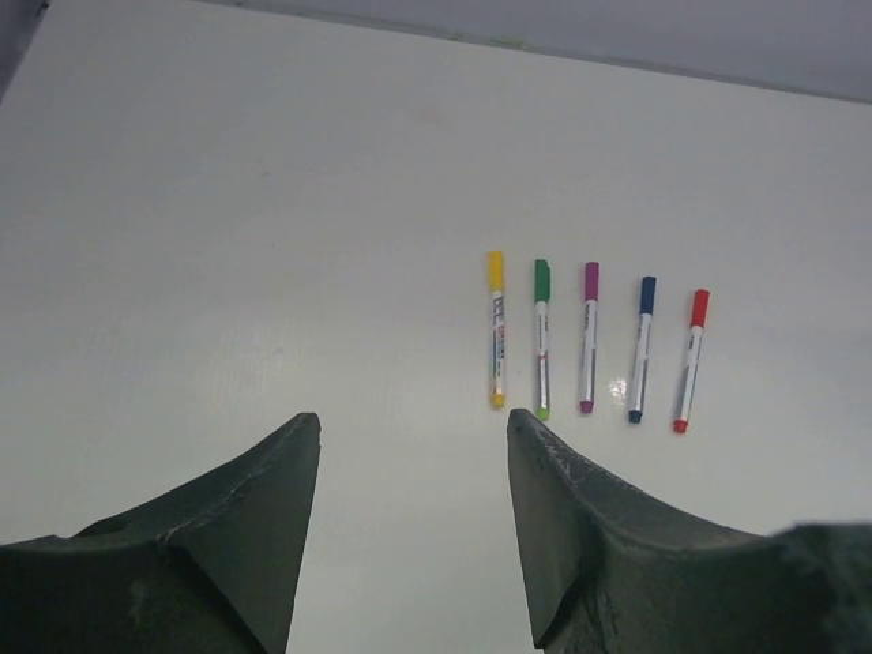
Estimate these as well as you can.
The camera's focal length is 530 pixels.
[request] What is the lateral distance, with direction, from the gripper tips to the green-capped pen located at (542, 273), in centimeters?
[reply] 9.7 centimeters right.
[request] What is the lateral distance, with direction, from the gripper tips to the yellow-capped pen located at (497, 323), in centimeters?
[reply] 5.5 centimeters right.
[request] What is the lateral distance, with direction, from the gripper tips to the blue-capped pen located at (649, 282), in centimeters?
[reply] 19.6 centimeters right.
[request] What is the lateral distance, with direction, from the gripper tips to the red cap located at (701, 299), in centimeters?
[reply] 24.6 centimeters right.
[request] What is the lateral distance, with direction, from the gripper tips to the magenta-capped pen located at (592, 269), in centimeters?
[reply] 14.3 centimeters right.
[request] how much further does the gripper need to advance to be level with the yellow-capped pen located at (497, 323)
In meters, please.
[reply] 0.217 meters.
